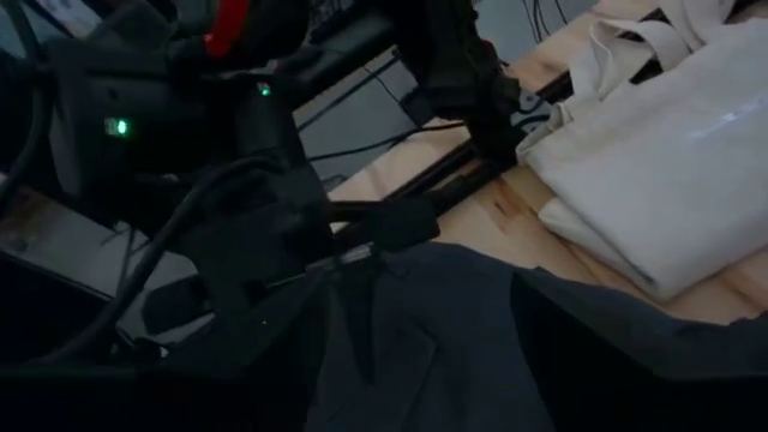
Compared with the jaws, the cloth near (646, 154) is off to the right.
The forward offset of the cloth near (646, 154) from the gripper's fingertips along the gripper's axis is 309 mm.
